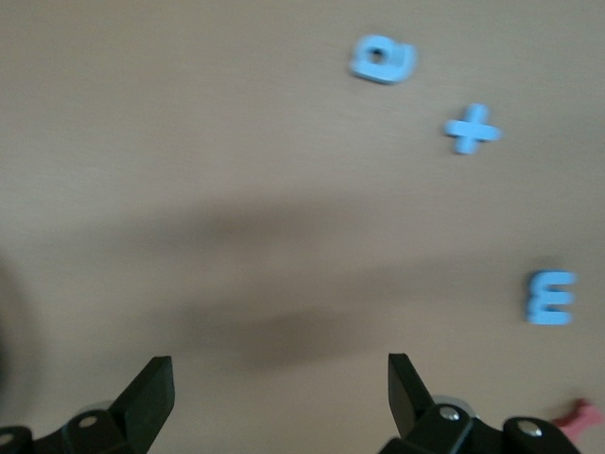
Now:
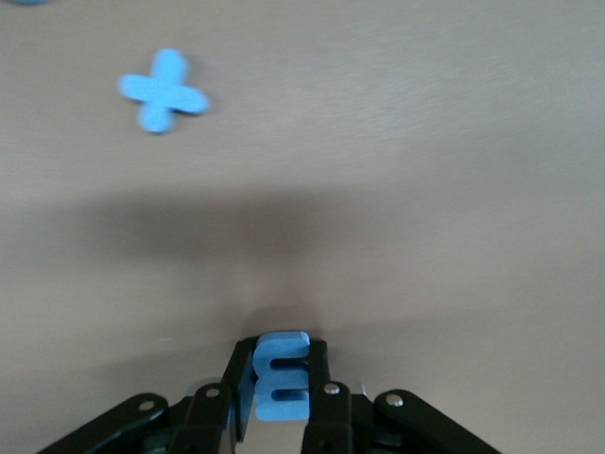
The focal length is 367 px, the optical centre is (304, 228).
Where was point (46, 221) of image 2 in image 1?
[393, 212]
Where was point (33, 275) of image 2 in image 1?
[381, 245]
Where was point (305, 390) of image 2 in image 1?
[558, 310]
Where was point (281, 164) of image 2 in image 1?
[540, 168]
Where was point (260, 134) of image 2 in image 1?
[528, 151]
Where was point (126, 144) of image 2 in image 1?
[445, 162]
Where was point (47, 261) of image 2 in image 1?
[391, 236]
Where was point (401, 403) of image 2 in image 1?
on the gripper
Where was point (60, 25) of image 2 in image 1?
[411, 93]
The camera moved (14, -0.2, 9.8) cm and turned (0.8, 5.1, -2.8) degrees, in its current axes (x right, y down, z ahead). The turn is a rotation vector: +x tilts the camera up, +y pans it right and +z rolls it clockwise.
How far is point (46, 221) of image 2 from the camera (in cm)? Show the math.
Same point in image 1: (393, 212)
Lens distortion: small
With the camera's turn undone = (393, 212) rotated by (-0.8, -5.1, 2.8) degrees = (360, 221)
Parallax in x = 360 - 46 = 314 px
Pixels from centre = 360 - 304 = 56 px
Depth = (focal length × move right - pixels from centre × move ahead) / parallax = (367 × 14 - 56 × 9.8) / 314 = (5138 - 548.8) / 314 = 4589.2 / 314 = 14.6 cm
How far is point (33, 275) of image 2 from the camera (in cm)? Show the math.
Same point in image 1: (381, 245)
Lens distortion: small
With the camera's turn undone = (381, 245) rotated by (-0.8, -5.1, 2.8) degrees = (346, 253)
Parallax in x = 346 - 33 = 313 px
Pixels from centre = 346 - 304 = 42 px
Depth = (focal length × move right - pixels from centre × move ahead) / parallax = (367 × 14 - 42 × 9.8) / 313 = (5138 - 411.6) / 313 = 4726.4 / 313 = 15.1 cm
